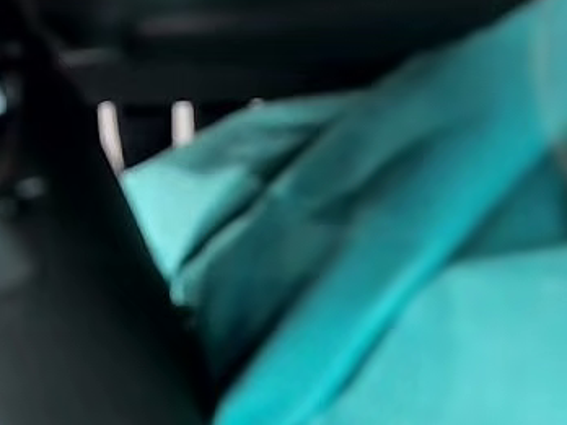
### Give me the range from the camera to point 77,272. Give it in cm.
5.7 cm

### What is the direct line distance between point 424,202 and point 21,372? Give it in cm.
6.2 cm

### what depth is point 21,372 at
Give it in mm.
61 mm

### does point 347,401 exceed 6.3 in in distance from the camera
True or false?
false

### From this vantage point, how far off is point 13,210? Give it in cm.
5.0 cm

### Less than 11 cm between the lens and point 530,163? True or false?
true

